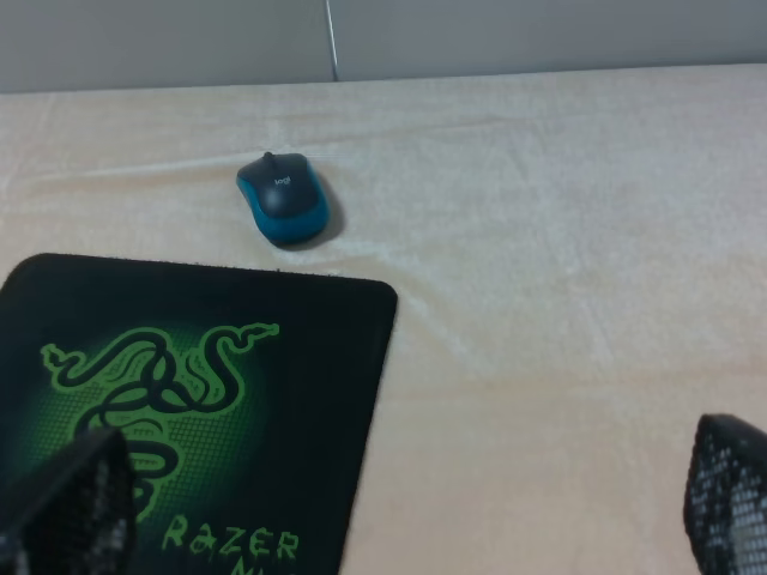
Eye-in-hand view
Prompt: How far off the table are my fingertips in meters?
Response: 0.260

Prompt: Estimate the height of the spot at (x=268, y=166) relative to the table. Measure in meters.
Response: 0.036

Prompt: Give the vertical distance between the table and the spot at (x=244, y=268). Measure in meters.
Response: 0.000

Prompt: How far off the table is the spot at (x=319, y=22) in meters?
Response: 0.055

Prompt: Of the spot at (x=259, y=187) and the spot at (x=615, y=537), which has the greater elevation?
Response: spot at (x=259, y=187)

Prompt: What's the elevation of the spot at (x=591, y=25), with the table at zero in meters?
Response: 0.038

